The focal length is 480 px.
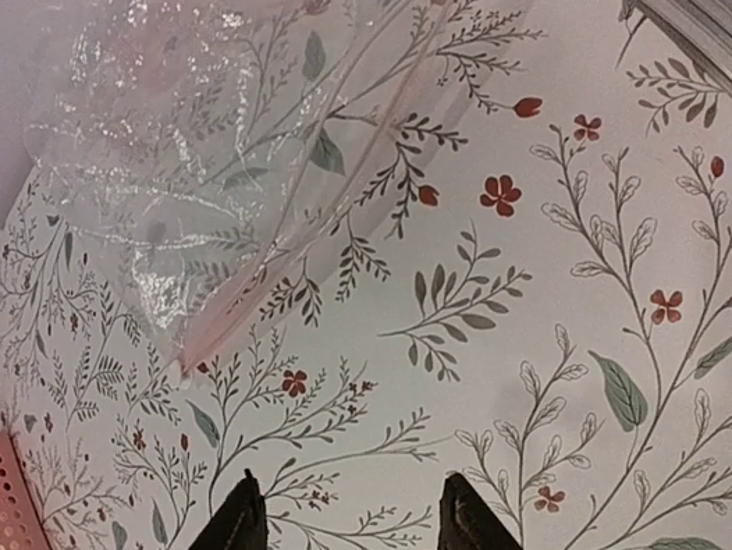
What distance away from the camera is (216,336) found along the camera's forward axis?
0.25m

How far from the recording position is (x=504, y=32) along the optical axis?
0.611ft

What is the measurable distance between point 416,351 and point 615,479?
9.8 centimetres

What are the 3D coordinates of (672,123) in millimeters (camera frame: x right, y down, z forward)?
(121, -58, 153)

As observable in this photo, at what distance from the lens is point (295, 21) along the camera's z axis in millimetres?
239

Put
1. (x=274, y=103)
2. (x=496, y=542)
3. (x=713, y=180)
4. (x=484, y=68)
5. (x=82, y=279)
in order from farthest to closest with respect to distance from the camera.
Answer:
(x=82, y=279)
(x=274, y=103)
(x=484, y=68)
(x=713, y=180)
(x=496, y=542)

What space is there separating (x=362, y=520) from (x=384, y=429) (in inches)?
1.87

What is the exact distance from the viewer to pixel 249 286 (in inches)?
9.38

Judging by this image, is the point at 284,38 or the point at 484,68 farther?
the point at 284,38

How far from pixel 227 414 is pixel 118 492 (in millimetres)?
138

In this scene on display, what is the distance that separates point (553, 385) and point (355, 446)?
9.1cm

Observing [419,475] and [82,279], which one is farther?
[82,279]

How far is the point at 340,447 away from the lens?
210 mm

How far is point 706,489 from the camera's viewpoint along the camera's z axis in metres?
0.14

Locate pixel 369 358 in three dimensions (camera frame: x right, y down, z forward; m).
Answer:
(0.002, 0.037, 0.206)

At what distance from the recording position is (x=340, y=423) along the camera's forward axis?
0.690ft

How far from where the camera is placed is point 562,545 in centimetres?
16.1

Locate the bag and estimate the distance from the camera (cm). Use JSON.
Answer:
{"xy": [219, 103], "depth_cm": 26.0}
